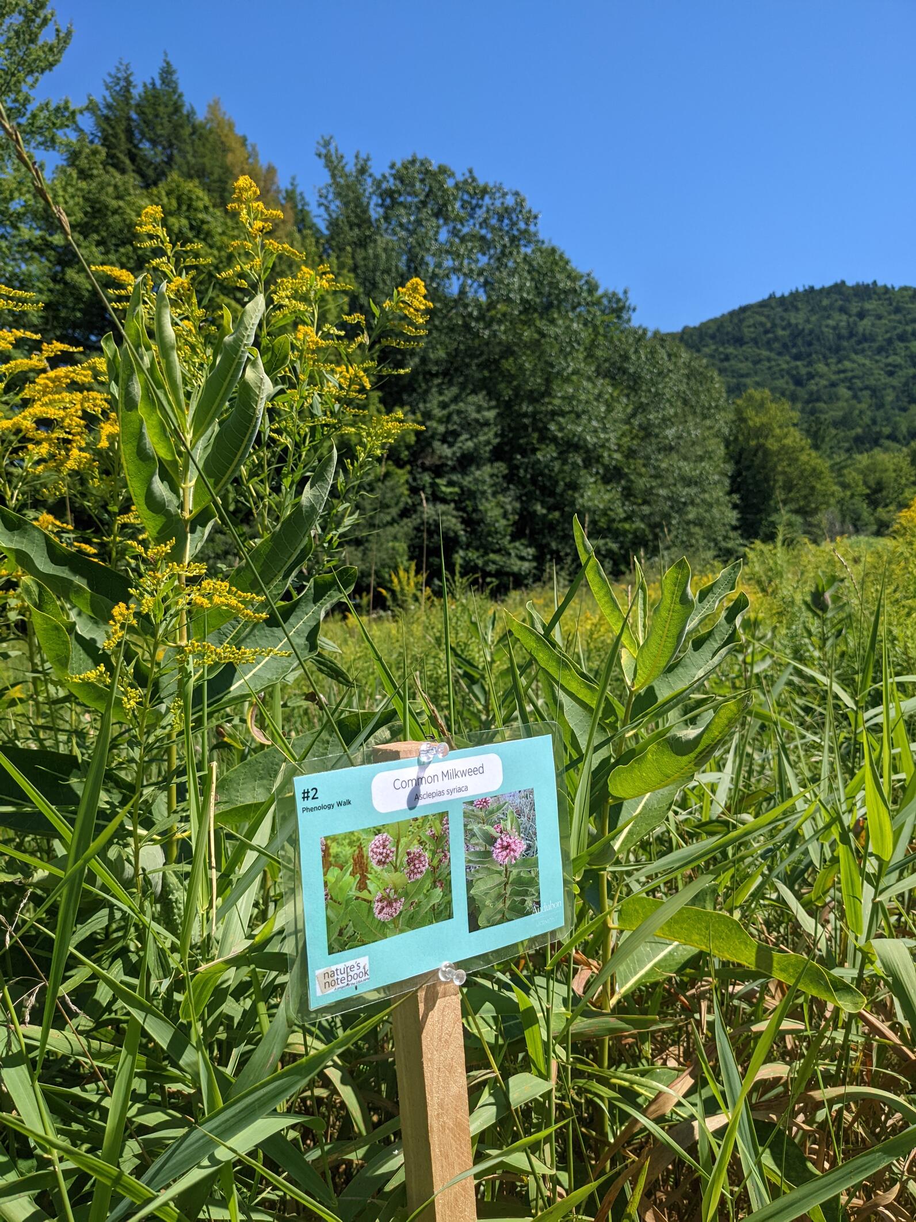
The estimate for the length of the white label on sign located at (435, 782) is 13 centimeters.
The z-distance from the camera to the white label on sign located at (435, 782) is 98 centimeters.
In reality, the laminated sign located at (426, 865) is 27 centimeters wide.
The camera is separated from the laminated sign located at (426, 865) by 97 centimeters.
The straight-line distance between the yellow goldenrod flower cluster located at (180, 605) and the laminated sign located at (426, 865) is 34 centimeters.
